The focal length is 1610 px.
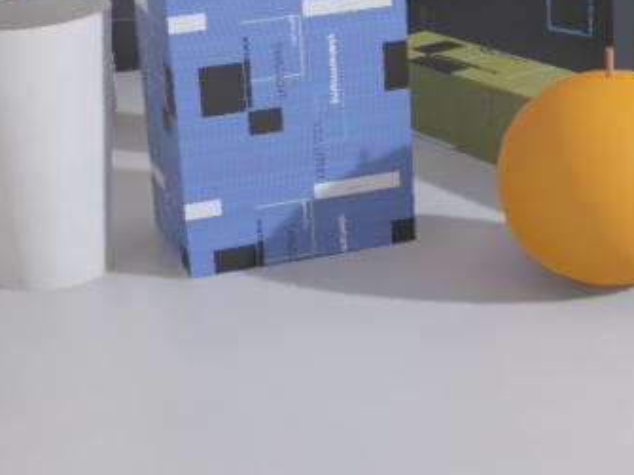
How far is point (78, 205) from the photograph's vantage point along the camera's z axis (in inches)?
24.17

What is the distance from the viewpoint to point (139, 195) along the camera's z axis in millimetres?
722

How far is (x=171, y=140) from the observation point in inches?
24.36

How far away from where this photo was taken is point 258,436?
50.1 centimetres

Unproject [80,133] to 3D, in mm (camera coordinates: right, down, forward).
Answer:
(-89, -39, 603)

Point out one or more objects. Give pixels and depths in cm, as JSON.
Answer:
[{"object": "cup", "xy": [33, 131], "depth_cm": 59.4}]

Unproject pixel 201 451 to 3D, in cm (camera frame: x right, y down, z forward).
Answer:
(-3.5, 6.5, 49.4)

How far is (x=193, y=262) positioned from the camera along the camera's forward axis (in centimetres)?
62.2

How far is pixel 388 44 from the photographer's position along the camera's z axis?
0.62 meters

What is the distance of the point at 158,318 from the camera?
59.1 cm

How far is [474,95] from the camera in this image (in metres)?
0.73
